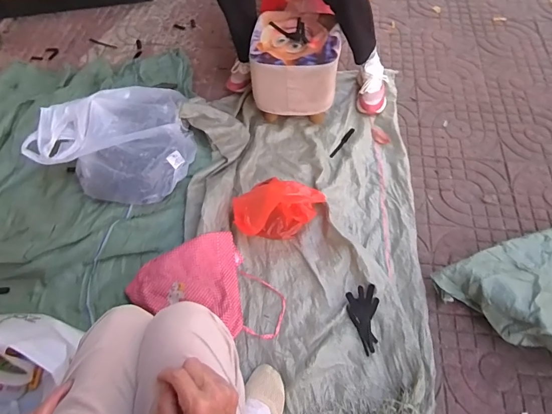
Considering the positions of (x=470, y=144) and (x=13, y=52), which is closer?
(x=470, y=144)

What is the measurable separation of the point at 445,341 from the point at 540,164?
0.617 metres

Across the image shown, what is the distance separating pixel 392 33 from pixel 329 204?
2.645ft

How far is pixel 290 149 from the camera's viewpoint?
117.1cm

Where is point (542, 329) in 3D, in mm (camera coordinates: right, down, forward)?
(545, 250, 771)

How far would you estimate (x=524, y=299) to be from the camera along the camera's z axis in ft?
2.627

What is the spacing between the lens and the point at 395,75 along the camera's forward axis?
4.270ft

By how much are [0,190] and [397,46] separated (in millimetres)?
1387

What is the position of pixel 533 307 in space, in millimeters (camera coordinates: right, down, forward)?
(538, 210, 787)

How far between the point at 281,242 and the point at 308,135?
0.373 meters

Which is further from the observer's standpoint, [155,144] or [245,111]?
[245,111]

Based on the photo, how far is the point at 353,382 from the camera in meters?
0.829

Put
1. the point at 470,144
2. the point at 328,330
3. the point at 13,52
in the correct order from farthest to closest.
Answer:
the point at 13,52, the point at 470,144, the point at 328,330

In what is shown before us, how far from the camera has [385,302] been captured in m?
0.914

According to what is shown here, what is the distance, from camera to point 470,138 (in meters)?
1.149

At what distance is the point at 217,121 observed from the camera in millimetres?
1161

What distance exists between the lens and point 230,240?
0.980m

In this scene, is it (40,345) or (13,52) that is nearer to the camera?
(40,345)

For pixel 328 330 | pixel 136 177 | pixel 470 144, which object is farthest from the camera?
pixel 470 144

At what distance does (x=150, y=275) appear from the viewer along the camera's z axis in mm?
901

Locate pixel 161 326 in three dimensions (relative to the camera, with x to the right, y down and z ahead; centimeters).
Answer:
(-15.7, 16.2, 51.4)

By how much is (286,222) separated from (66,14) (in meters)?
1.350

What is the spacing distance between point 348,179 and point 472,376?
0.568 meters
